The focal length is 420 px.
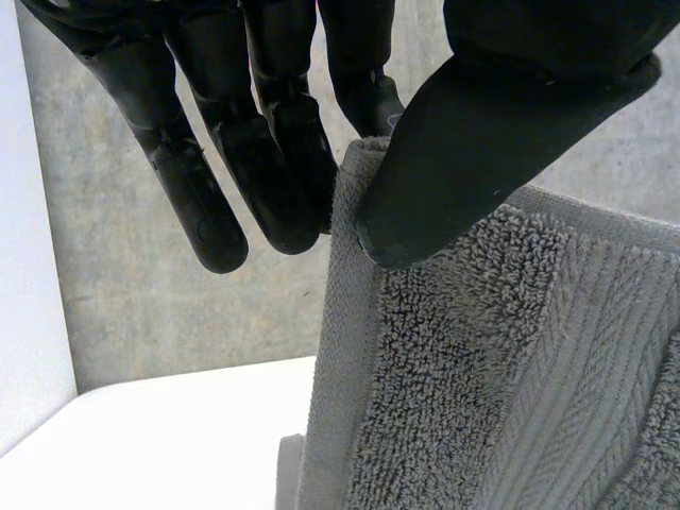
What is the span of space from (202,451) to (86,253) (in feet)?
1.22

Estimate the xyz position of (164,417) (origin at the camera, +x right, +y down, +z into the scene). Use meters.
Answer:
(-0.213, 0.191, 0.500)

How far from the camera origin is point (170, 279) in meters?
0.64

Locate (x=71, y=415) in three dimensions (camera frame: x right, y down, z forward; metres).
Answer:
(-0.346, 0.203, 0.532)

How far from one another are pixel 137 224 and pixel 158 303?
0.403 feet

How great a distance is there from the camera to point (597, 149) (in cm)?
71.4

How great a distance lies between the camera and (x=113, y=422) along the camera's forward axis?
500 millimetres

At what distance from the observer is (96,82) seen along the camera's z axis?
599mm

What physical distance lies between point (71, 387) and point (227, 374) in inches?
8.77

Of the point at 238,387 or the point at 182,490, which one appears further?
the point at 238,387

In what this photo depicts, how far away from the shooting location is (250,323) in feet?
2.15

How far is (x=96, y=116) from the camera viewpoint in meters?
0.60

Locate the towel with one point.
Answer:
(499, 362)

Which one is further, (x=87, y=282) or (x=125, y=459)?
(x=87, y=282)

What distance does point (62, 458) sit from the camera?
0.42 meters

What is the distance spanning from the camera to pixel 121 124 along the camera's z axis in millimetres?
609

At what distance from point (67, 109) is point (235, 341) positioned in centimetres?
41.9

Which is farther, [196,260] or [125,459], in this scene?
[196,260]
